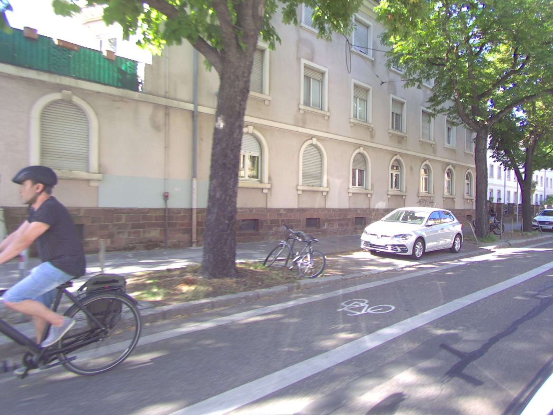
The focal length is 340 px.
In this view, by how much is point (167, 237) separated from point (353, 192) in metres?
8.58

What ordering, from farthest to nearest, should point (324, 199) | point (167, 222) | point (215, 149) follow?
point (324, 199) → point (167, 222) → point (215, 149)

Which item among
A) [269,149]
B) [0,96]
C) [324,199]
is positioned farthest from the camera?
[324,199]

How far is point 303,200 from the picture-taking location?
1332 cm

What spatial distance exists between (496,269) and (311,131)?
7.91 metres

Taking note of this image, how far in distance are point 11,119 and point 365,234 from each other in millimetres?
9225

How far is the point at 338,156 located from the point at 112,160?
883cm

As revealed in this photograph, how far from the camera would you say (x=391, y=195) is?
17047mm

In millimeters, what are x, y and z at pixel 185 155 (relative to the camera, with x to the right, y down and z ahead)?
(-2710, -1489, 10287)

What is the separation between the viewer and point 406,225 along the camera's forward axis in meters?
9.69

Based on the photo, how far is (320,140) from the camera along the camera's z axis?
13826 millimetres

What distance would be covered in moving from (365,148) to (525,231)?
937 cm

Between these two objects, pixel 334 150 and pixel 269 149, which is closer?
pixel 269 149

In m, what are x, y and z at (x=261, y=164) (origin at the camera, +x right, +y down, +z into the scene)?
(-0.53, -1.48, 12.21)

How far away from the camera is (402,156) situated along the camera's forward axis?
1756 centimetres

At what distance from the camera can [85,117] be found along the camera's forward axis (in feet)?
28.8

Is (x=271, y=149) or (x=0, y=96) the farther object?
(x=271, y=149)

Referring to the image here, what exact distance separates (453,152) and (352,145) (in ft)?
33.2

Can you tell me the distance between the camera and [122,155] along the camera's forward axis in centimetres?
921

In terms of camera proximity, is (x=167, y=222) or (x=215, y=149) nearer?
(x=215, y=149)

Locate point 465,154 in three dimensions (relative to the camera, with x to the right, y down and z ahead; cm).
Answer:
(1249, -338, 2225)

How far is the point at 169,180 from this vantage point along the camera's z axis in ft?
32.8

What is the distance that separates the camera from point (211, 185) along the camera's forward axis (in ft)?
20.1
